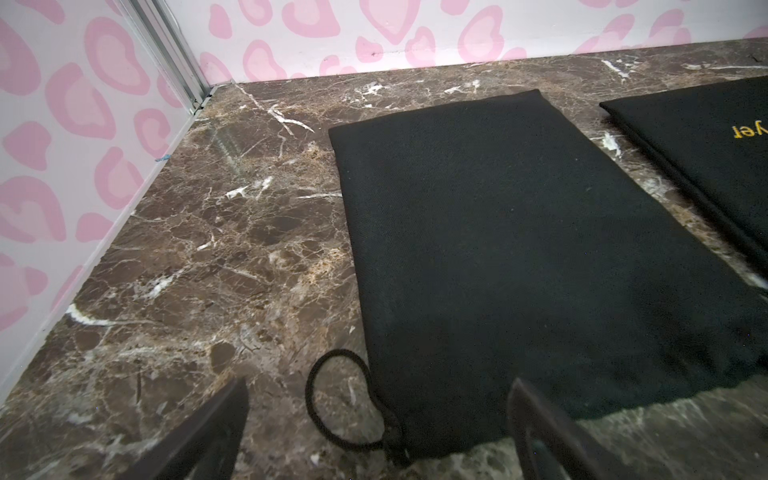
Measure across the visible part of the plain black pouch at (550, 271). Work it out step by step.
Actual size ≈ 24.7 cm
Edge pixels: (510, 95), (583, 417)
Size in pixels = sqrt((583 - 510)^2 + (417 - 95)^2) = 330 px
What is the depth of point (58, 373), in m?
0.17
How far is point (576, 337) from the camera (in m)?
0.14
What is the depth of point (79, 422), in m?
0.15
